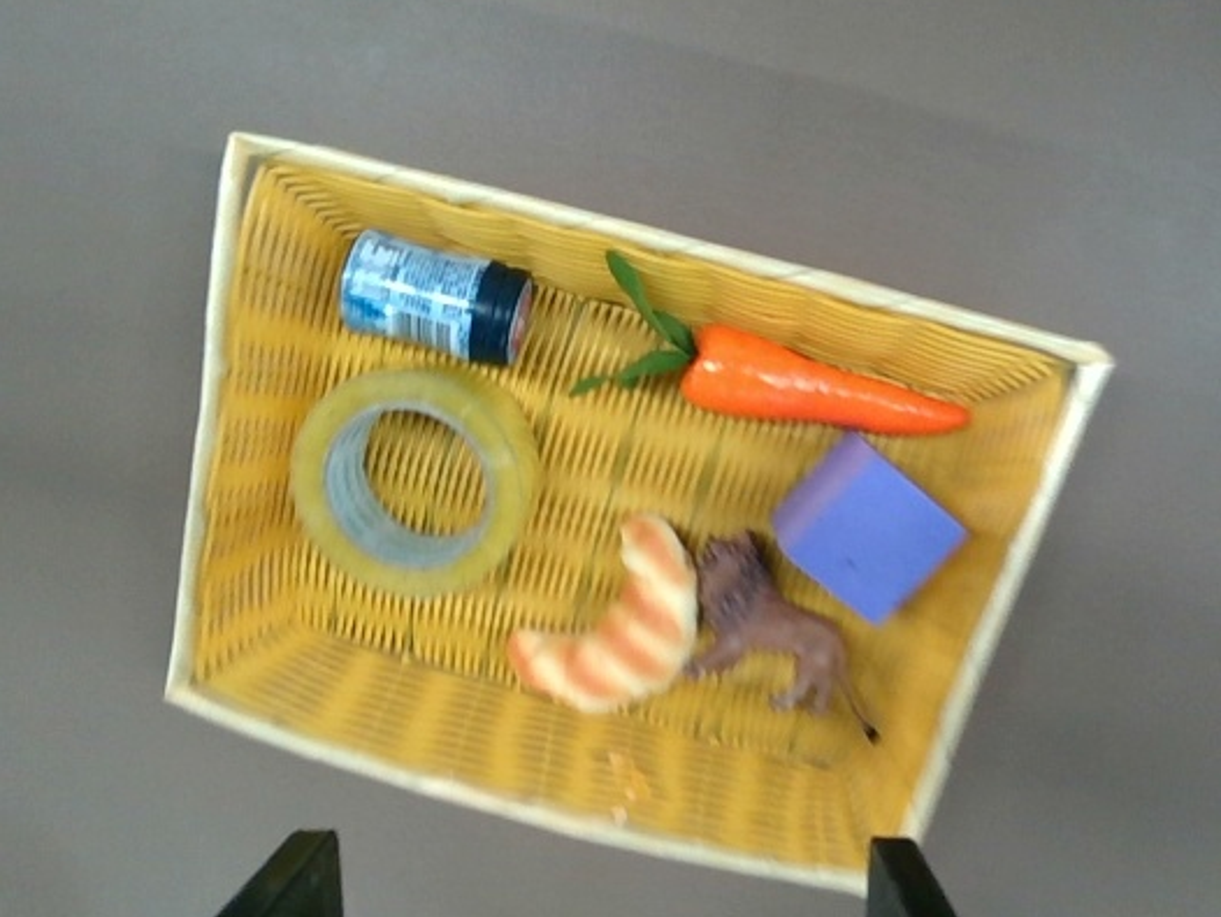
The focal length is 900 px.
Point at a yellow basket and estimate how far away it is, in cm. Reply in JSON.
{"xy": [391, 688], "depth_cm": 45.6}
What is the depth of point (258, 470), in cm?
43.8
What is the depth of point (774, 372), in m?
0.414
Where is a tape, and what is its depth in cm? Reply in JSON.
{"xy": [412, 562], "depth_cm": 44.3}
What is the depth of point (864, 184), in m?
0.431
